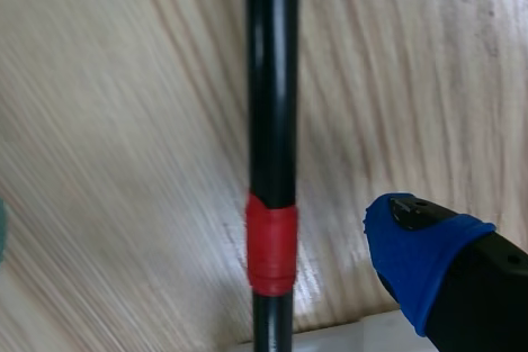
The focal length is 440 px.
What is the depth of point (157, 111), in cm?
12.7
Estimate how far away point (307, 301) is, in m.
0.16
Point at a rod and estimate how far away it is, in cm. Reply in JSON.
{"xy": [273, 95], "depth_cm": 9.9}
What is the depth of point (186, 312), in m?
0.17
